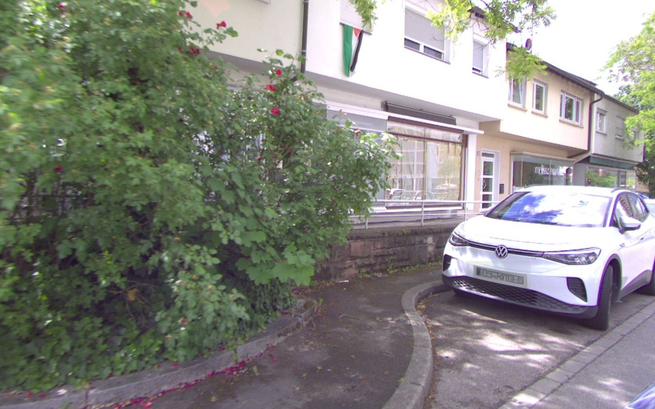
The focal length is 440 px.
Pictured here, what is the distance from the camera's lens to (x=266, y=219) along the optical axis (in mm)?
3565

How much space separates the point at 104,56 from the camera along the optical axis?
215 centimetres

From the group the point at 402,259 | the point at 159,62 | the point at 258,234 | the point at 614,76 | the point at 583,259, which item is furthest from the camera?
the point at 614,76

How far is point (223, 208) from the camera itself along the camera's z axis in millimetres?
3280

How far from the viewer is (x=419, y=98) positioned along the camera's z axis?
41.6 feet

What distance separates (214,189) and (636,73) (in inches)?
1114

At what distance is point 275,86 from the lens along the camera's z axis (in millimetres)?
3541

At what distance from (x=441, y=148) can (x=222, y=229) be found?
12552 millimetres

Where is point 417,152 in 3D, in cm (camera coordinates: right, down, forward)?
(271, -153, 1350)

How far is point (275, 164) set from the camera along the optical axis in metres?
3.53

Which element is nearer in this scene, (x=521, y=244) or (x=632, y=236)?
(x=521, y=244)

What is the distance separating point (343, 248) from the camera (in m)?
6.09

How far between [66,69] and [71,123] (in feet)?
1.84

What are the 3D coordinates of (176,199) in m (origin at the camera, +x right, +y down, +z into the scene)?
(-1.00, -0.03, 2.81)

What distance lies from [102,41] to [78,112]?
0.40 metres

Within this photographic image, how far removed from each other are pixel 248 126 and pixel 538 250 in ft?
12.0

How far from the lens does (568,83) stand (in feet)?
67.7

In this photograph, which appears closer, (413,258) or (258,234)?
(258,234)

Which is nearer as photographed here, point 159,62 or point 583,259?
point 159,62

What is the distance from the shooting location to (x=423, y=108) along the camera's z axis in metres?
13.9

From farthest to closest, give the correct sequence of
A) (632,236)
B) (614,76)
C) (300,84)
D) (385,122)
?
(614,76) > (385,122) > (632,236) > (300,84)

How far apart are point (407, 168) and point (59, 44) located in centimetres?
1164

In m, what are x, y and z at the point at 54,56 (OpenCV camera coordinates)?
(-1.25, -0.65, 1.87)
